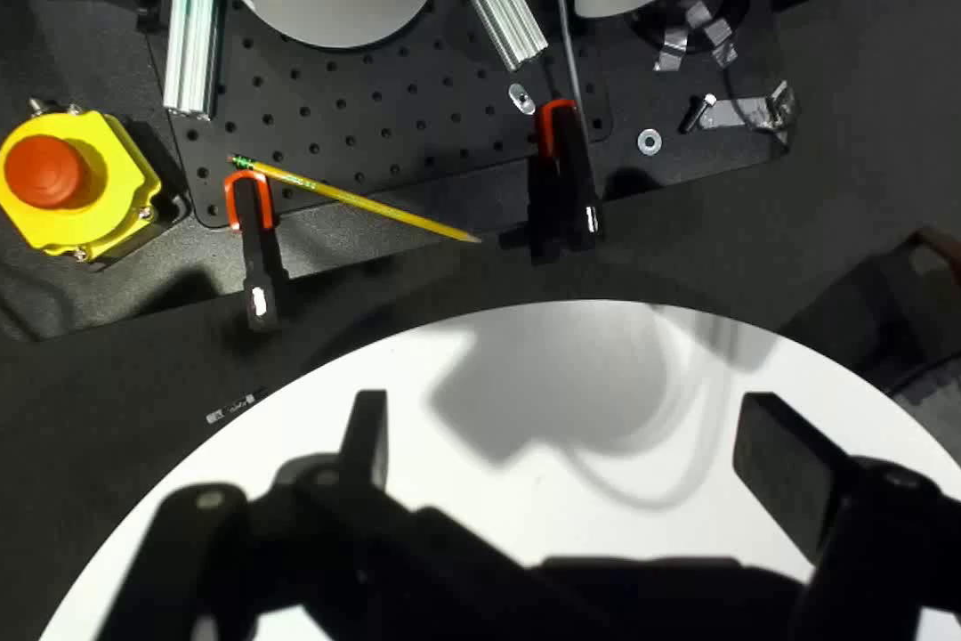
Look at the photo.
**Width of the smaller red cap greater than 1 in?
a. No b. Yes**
b. Yes

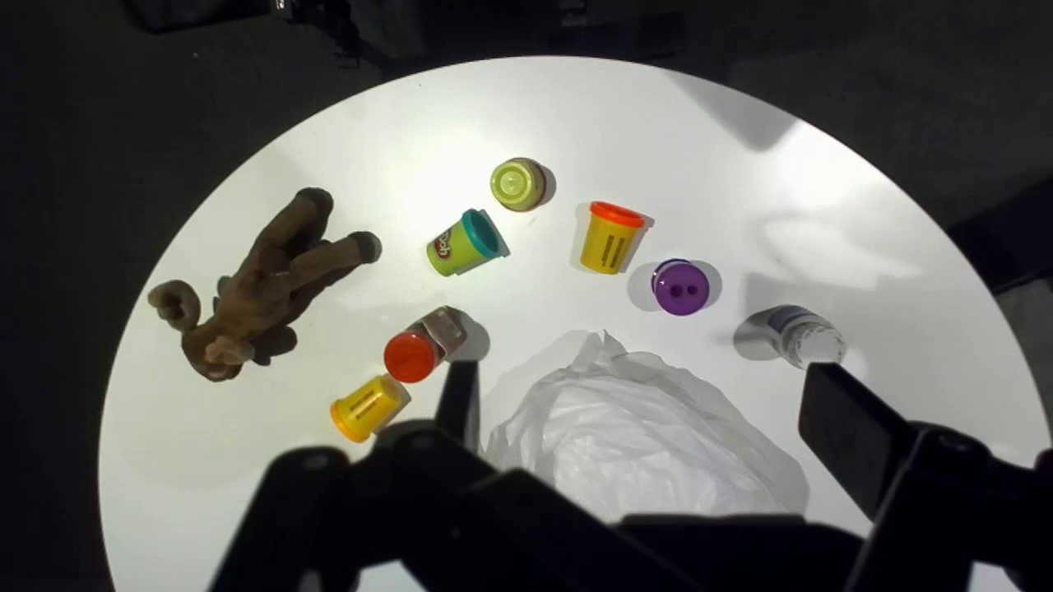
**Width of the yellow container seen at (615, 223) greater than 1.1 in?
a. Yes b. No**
a. Yes

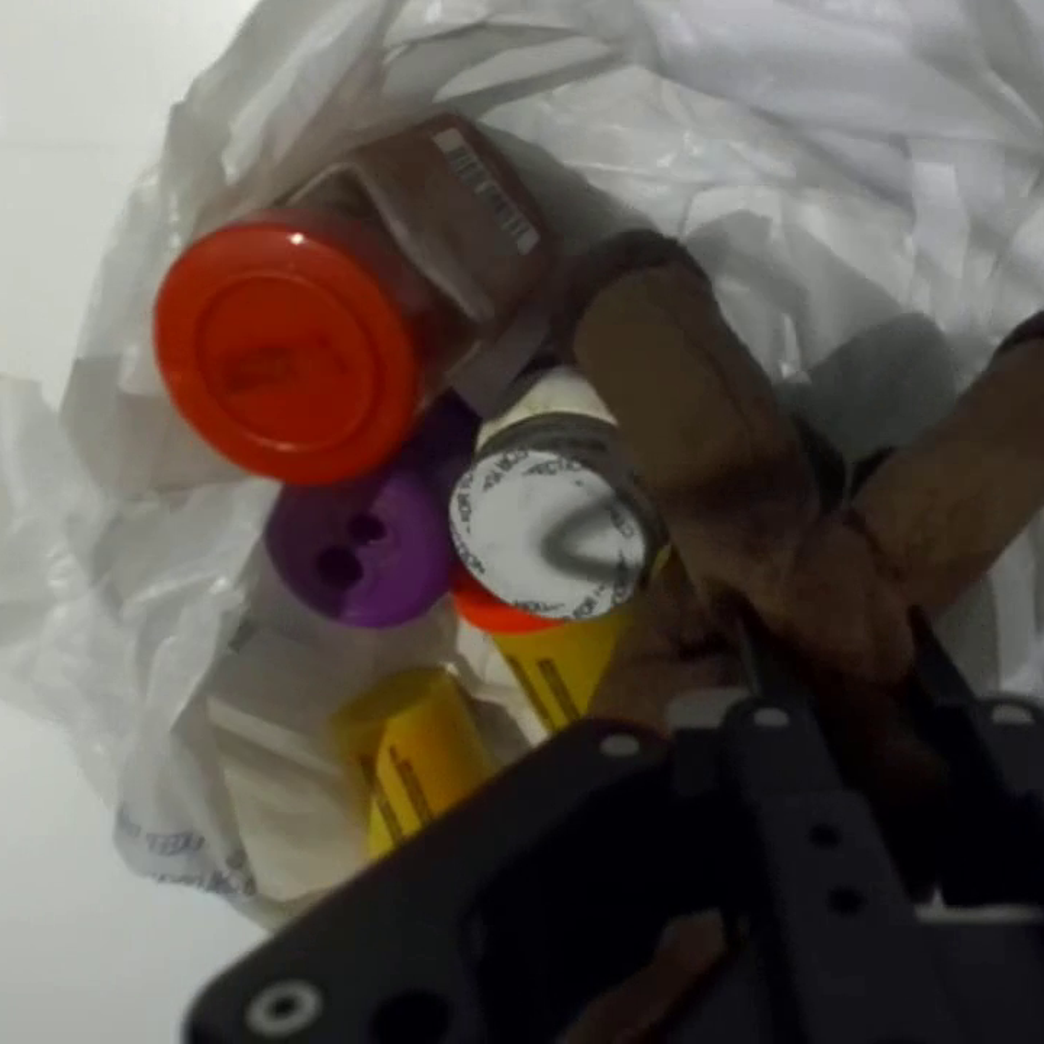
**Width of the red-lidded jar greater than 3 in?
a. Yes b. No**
b. No

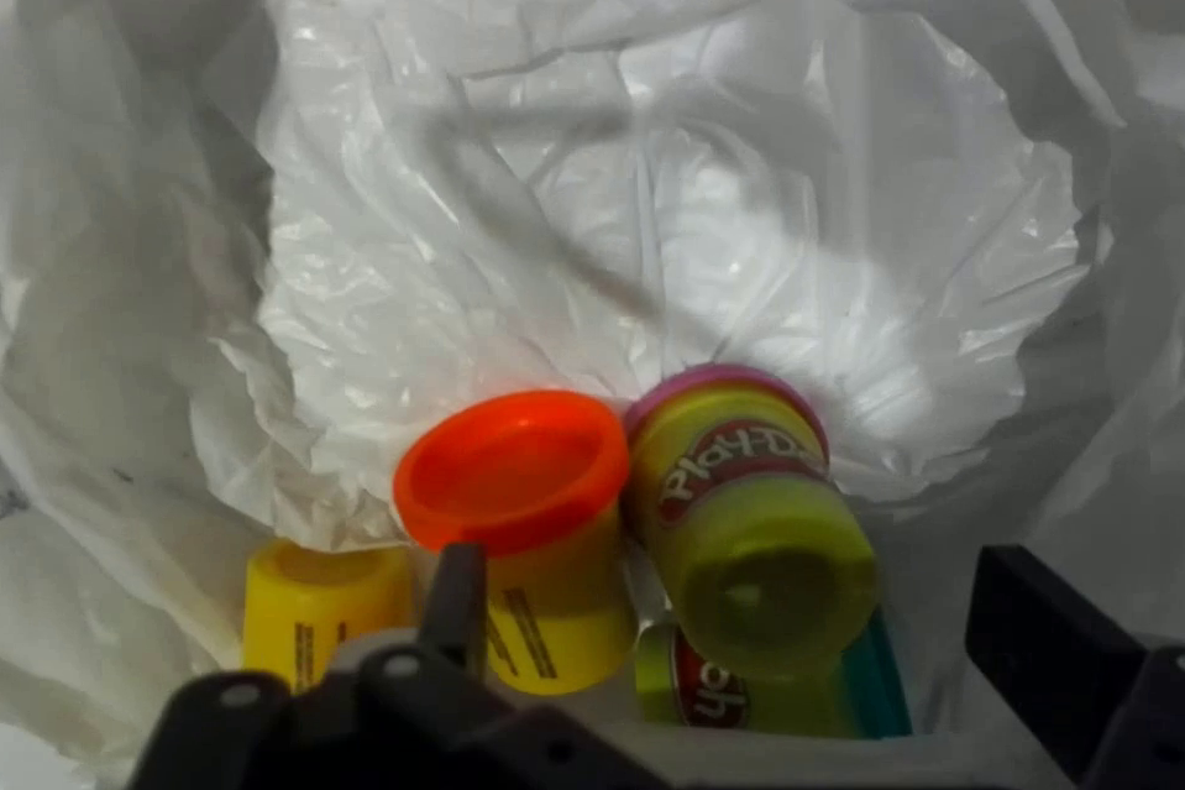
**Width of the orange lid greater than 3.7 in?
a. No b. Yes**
a. No

